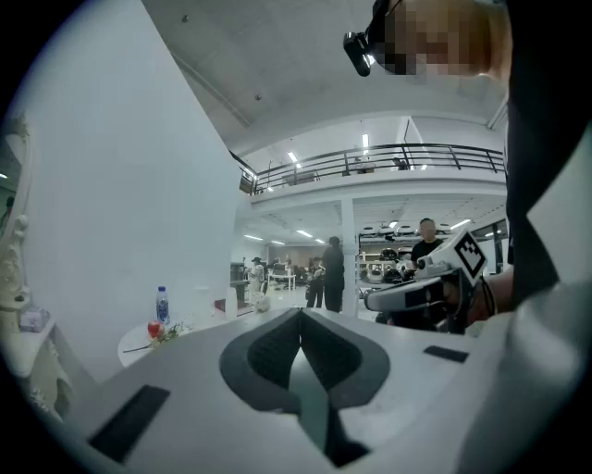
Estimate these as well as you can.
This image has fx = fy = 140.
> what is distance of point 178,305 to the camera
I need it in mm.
719 mm
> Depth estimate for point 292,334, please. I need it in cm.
9.4 cm
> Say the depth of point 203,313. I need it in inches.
22.6 in
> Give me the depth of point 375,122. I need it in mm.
3554 mm
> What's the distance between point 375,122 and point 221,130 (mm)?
5510 mm
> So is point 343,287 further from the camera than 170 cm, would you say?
yes
